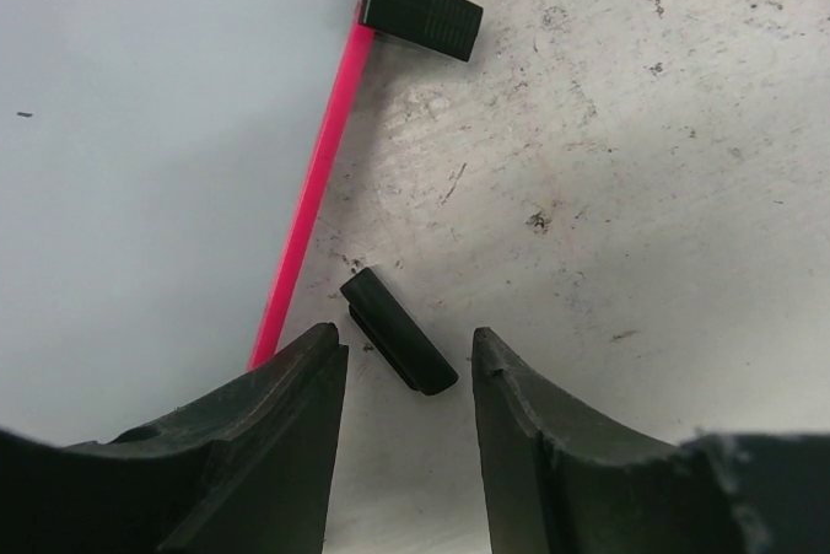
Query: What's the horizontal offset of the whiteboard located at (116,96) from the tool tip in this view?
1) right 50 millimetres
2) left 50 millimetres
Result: 2
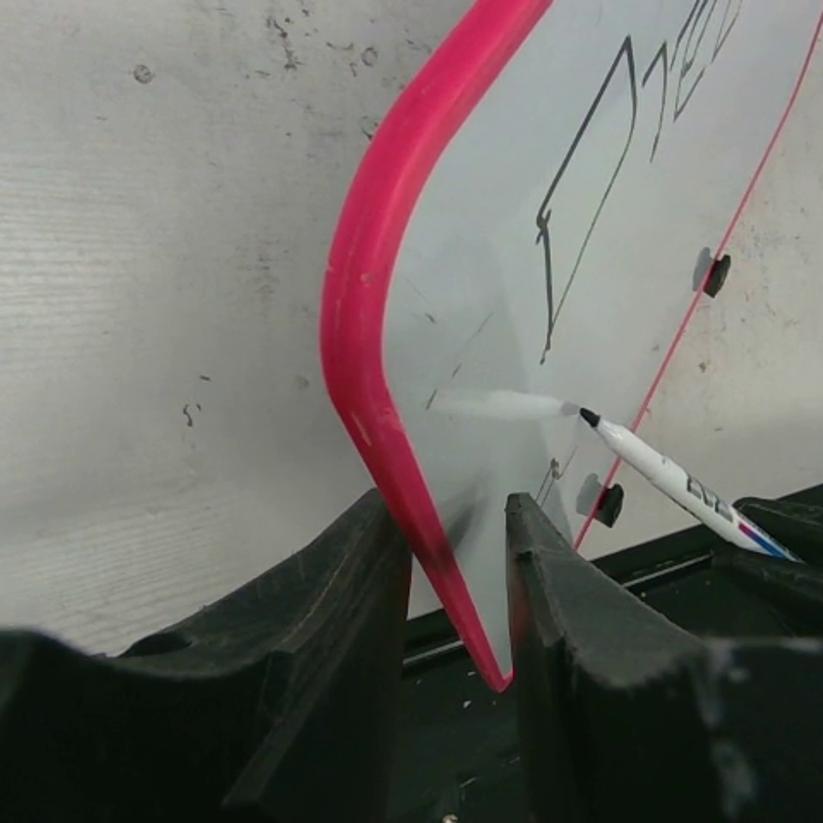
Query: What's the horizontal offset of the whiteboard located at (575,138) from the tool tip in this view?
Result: Right 20 millimetres.
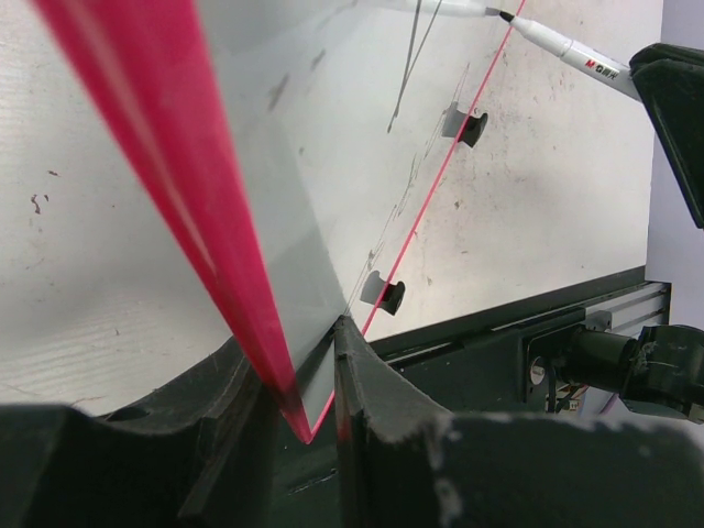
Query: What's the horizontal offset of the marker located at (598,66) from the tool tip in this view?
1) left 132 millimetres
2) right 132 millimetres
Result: 2
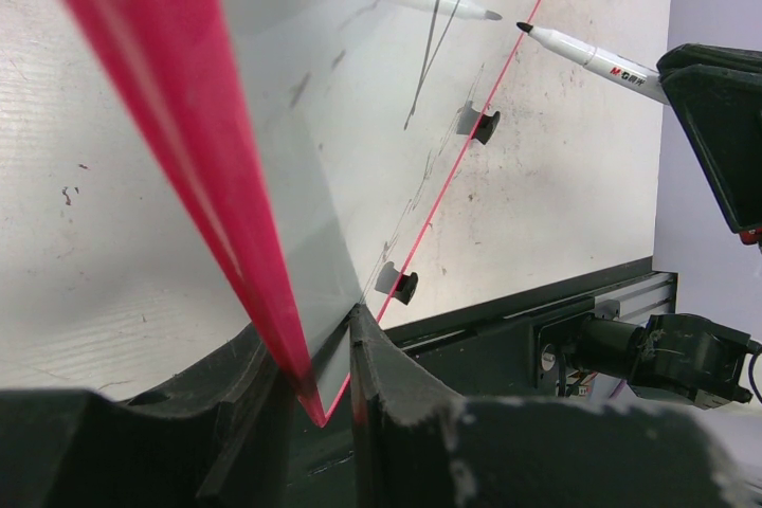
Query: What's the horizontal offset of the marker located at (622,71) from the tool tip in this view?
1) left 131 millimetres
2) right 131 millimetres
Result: 2
